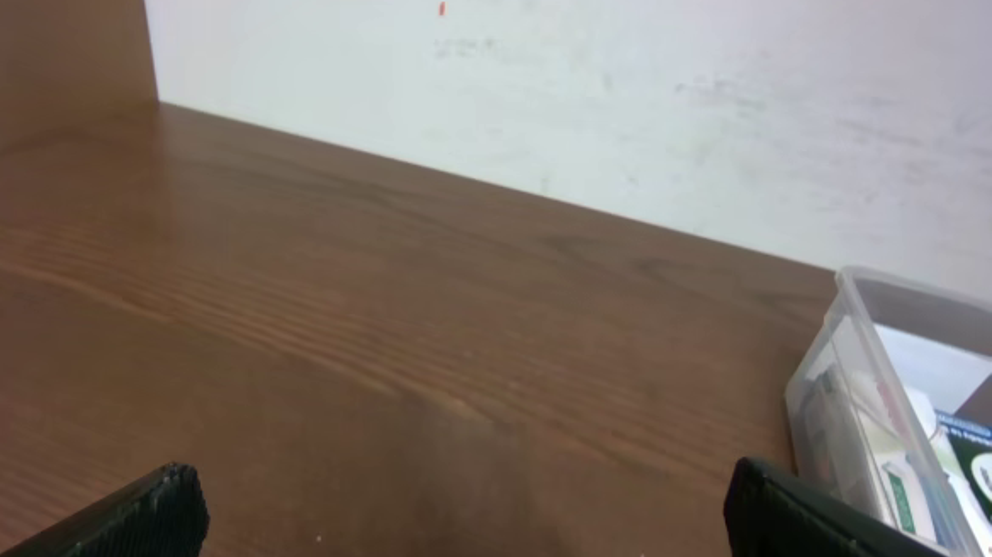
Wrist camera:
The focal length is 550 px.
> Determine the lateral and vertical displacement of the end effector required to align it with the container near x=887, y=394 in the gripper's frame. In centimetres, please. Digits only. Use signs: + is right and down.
(+20.3, +8.1)
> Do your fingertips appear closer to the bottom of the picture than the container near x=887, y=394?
yes
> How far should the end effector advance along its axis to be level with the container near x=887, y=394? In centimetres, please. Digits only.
13.7
